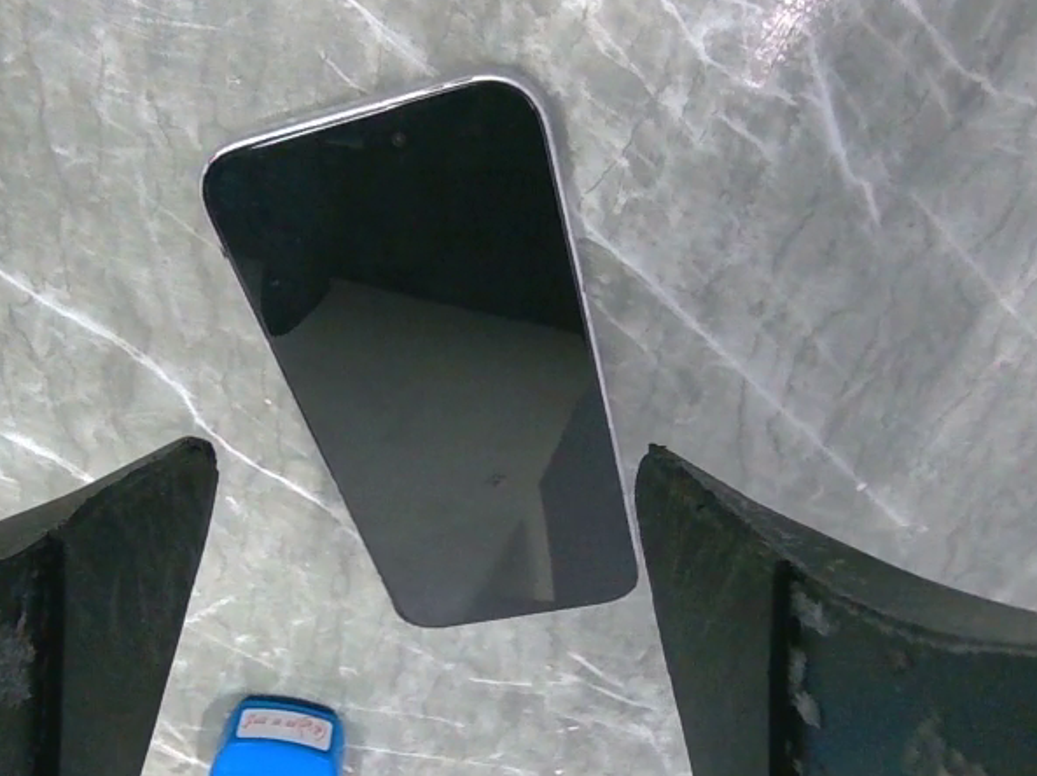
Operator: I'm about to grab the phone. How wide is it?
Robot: 6.9 cm.
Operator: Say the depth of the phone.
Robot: 17.0 cm.
